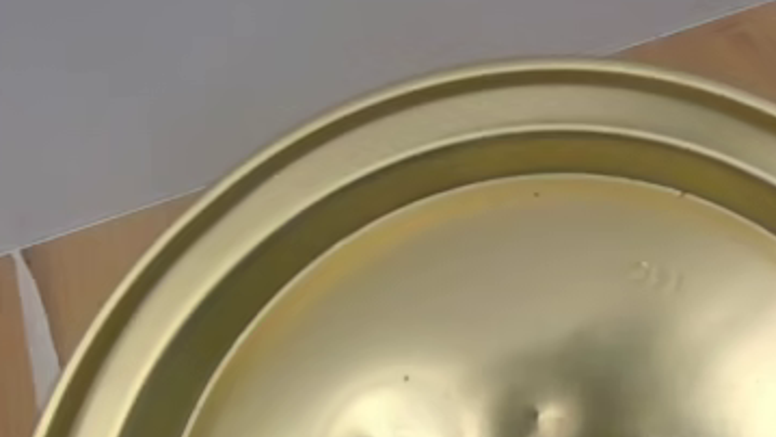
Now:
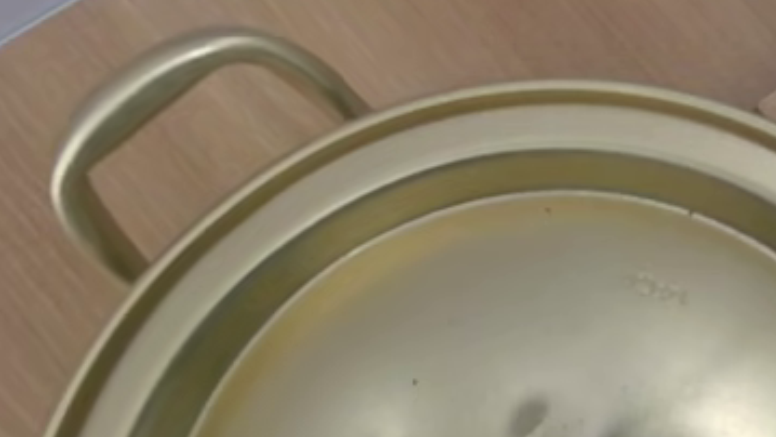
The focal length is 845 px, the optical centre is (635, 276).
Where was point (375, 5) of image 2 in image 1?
hidden
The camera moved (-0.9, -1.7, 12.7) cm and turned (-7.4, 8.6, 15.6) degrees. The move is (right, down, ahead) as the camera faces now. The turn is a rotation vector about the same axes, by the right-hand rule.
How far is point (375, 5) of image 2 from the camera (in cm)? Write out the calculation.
Same point in image 1: hidden, so can't triangulate
Depth by eye ≈ 24.1 cm
